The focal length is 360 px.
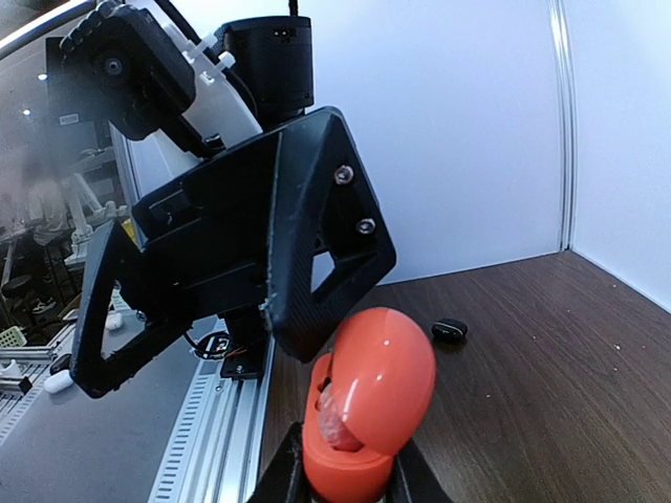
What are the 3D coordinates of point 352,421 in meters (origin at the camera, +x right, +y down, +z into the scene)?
(0.002, 0.033, 0.063)

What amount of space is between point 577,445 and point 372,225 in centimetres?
37.7

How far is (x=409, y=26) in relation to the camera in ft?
2.02

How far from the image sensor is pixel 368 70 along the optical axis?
641mm

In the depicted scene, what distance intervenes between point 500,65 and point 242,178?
749 mm

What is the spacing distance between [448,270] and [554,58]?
0.58m

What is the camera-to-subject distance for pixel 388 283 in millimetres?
777

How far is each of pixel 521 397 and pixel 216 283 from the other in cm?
40.3

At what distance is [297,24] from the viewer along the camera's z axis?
17.5cm

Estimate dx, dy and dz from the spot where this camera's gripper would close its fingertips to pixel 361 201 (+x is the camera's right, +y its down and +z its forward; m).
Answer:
(0.006, -0.071, 0.033)

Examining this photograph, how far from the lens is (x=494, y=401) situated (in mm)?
390

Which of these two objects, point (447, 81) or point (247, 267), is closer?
point (247, 267)

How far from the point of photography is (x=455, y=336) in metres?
0.51

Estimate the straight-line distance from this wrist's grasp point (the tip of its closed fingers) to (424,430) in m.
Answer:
0.34

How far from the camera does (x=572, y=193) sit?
0.74 m

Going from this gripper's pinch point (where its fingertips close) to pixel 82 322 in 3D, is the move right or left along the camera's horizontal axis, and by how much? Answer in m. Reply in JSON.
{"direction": "left", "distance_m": 0.095}

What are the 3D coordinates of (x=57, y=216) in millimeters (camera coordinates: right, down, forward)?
(-2515, -290, 2451)

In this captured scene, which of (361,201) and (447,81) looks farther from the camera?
(447,81)

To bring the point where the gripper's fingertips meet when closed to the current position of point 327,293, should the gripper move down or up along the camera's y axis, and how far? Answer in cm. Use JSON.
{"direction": "up", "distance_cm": 4.2}

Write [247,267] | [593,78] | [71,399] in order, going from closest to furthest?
1. [247,267]
2. [71,399]
3. [593,78]

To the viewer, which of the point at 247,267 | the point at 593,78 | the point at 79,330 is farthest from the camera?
the point at 593,78

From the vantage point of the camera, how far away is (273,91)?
18.5 cm

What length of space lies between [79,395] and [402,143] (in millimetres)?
778

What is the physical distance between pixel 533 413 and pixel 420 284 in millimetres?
390

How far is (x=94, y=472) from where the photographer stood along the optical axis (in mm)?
319

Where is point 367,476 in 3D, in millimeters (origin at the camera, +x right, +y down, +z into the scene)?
(5, 46, 61)

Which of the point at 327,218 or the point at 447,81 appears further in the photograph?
the point at 447,81
